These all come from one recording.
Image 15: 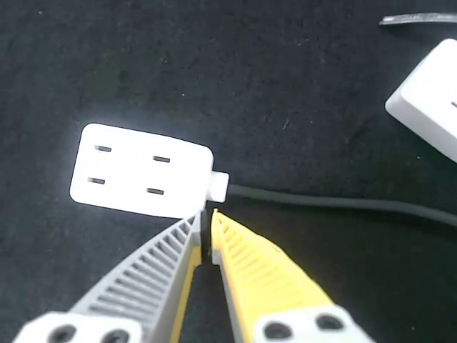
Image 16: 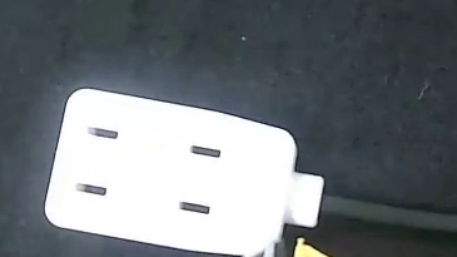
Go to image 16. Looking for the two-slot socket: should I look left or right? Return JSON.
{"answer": "left"}
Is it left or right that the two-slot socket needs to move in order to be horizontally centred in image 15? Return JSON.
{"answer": "right"}
